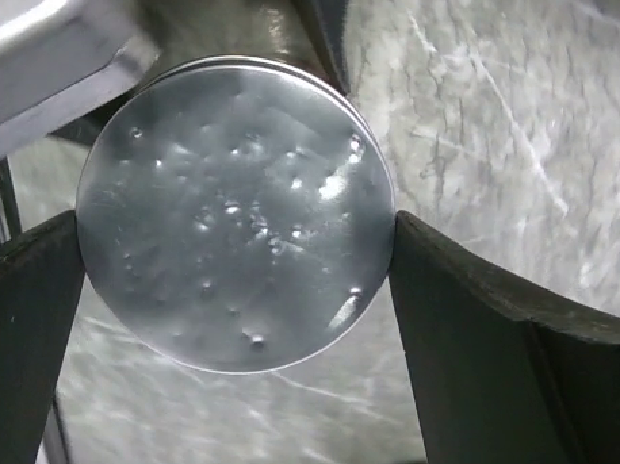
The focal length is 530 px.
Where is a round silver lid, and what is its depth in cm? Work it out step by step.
Location: (237, 213)
Edges: (138, 94), (337, 337)
Span in pixels = sqrt((337 - 138)^2 + (337 - 94)^2) = 314 px
True span ≈ 8.2 cm
Depth = focal length * true span / span in pixels = 530 * 8.2 / 314 = 13.8 cm
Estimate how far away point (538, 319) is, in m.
0.075
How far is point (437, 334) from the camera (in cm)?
10.6
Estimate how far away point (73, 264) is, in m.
0.138
